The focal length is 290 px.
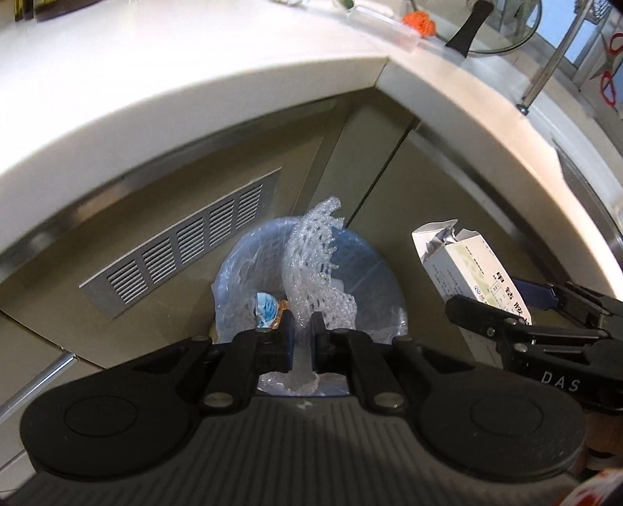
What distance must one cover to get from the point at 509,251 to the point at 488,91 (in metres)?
0.258

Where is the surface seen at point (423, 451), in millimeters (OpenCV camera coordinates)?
(23, 40, 42)

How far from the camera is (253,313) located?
393mm

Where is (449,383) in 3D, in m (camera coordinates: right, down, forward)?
(0.037, 0.035, 0.062)

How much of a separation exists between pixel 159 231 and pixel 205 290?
0.179 metres

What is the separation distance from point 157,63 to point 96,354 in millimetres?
305

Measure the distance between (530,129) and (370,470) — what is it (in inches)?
18.99

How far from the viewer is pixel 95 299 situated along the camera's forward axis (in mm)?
202

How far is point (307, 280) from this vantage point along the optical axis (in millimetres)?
159

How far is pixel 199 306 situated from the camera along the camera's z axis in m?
0.402

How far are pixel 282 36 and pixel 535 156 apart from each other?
0.286m

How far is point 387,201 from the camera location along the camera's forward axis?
0.354 m

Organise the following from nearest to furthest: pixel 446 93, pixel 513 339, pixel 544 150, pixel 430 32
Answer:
1. pixel 513 339
2. pixel 446 93
3. pixel 544 150
4. pixel 430 32

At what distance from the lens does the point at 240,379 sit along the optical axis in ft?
0.228

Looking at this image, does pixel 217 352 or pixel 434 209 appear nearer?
pixel 217 352

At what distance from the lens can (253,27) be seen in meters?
0.188

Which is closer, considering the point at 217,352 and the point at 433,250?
the point at 217,352

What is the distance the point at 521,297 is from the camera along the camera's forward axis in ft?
0.587

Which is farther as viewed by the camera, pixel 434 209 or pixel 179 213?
pixel 434 209

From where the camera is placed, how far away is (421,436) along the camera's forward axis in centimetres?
4.6

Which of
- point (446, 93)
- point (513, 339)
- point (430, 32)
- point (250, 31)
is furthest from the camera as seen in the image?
point (430, 32)

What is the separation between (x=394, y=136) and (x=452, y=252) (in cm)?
18.2

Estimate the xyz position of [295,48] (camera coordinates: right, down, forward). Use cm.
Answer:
(-0.6, -14.3, 17.4)
